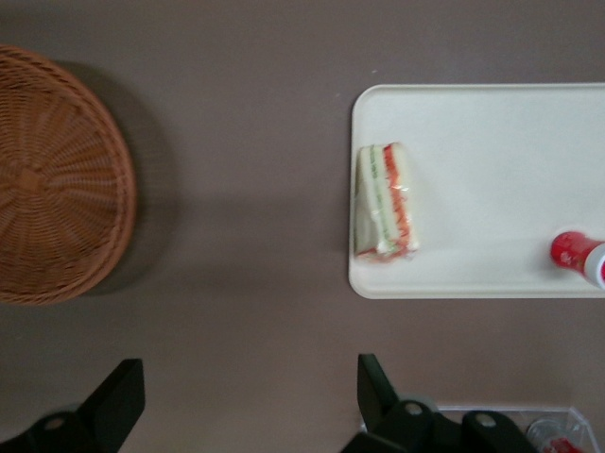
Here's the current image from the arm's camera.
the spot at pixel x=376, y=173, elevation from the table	3.4 cm
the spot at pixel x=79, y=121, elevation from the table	1.8 cm
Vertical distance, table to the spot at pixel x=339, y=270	0.0 cm
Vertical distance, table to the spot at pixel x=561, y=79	0.0 cm
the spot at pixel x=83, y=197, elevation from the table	1.7 cm
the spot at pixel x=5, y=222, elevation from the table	1.5 cm
